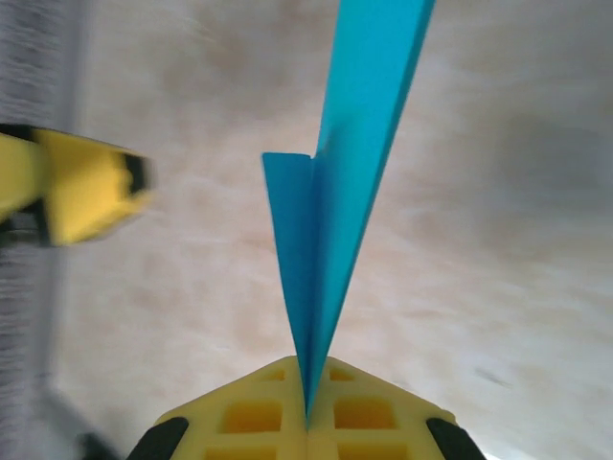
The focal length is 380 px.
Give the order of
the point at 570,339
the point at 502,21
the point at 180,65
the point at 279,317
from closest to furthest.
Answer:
the point at 570,339 → the point at 502,21 → the point at 279,317 → the point at 180,65

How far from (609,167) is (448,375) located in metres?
0.138

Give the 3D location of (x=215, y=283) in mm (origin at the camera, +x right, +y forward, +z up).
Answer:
(-88, 366, -48)

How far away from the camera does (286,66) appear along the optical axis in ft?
1.060

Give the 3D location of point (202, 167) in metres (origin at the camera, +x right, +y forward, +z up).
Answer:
(-0.109, 0.393, 0.070)

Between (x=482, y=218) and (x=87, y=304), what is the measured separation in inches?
22.12

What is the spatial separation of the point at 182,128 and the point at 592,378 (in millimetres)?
413

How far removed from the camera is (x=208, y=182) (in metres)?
0.384

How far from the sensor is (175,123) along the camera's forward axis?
0.432m

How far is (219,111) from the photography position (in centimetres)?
38.0

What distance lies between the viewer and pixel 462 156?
22.4 centimetres

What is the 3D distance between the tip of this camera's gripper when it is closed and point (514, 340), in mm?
156

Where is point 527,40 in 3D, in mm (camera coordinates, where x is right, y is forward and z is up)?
(122, 206, 107)

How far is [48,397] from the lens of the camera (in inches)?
24.77

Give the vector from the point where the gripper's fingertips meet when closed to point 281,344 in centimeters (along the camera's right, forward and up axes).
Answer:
(-2.1, 21.4, -5.5)

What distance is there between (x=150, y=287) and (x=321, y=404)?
42.1 cm

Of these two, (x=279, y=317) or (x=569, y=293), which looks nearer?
(x=569, y=293)

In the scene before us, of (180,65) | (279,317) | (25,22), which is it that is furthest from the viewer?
(25,22)

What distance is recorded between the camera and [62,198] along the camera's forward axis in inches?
7.15

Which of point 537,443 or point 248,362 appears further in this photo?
point 248,362

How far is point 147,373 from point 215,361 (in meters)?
0.132

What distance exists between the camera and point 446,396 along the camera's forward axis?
221 millimetres

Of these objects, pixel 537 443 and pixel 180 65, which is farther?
pixel 180 65

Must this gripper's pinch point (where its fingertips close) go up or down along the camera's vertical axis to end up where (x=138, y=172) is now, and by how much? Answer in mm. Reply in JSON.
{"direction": "up", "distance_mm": 64}

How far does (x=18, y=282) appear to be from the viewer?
62.2 centimetres

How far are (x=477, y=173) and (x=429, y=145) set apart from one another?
0.118 ft

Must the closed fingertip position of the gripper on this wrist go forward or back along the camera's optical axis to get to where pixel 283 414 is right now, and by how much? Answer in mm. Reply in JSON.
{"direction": "back", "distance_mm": 26}
